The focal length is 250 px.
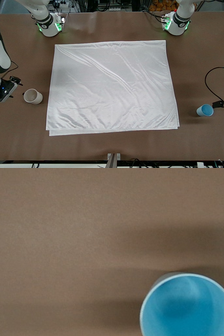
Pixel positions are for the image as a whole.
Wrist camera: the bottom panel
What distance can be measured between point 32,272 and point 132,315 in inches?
4.89

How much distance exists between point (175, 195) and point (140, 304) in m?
0.126

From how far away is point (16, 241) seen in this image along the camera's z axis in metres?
0.296

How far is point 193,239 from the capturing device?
27.1cm

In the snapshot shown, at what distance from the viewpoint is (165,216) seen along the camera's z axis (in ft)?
0.896

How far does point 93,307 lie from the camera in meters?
0.290

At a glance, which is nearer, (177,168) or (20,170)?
(177,168)

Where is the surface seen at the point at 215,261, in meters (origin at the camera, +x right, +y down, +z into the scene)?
(0.114, 0.010, 0.269)

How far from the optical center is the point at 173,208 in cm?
27.2

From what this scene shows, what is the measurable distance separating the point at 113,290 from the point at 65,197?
11.5 centimetres

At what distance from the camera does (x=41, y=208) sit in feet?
0.951

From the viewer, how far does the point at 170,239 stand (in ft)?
0.899

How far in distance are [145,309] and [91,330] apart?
3.89 inches

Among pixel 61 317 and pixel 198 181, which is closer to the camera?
pixel 198 181

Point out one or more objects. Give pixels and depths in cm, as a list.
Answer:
- cup [188,318]: 26.8 cm

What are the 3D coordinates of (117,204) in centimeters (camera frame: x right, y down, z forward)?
(0.6, -5.1, 27.9)

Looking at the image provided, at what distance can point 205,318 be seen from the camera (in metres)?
0.242
